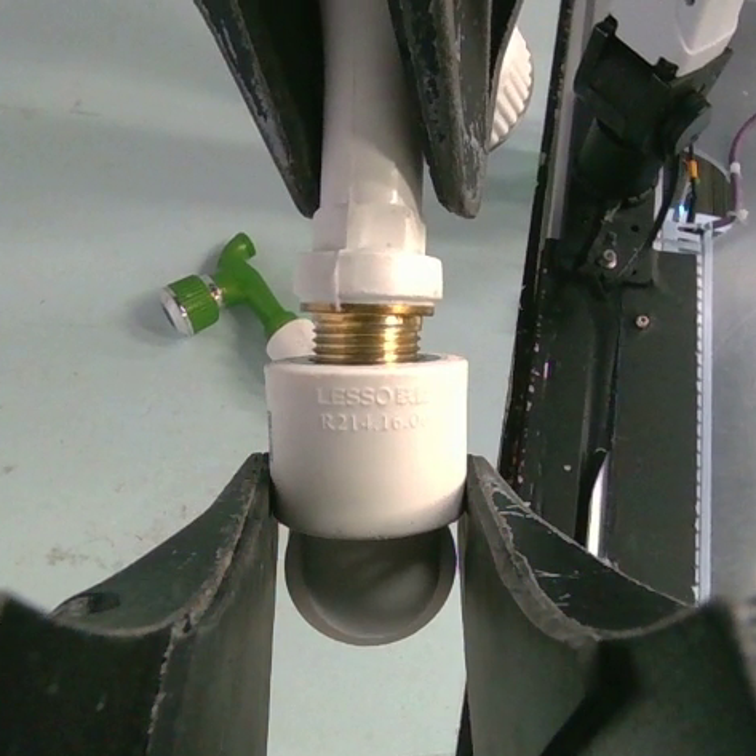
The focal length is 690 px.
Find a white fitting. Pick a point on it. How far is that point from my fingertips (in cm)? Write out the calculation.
Where the fingertips would meet: at (378, 467), depth: about 14.9 cm
White fitting: at (363, 419), depth: about 11.3 cm
Ahead = object depth - fingertip depth = 11.3 - 14.9 = -3.6 cm
Right of the fingertips: about -0.2 cm
Down from the fingertips: about -1.2 cm
Straight-line distance = sqrt(ahead^2 + right^2 + down^2) = sqrt((-3.6)^2 + (-0.2)^2 + (-1.2)^2) = 3.8 cm
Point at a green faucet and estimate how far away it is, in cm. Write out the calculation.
Location: (227, 288)
Edge pixels: (186, 335), (263, 278)
Span in the image = sqrt((263 - 186)^2 + (335 - 278)^2) = 96 px
True span: about 6.8 cm
Depth = focal length * true span / span in the image = 690 * 6.8 / 96 = 48.9 cm
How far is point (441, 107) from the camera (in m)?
0.108
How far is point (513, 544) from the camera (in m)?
0.094
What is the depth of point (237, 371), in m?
0.490
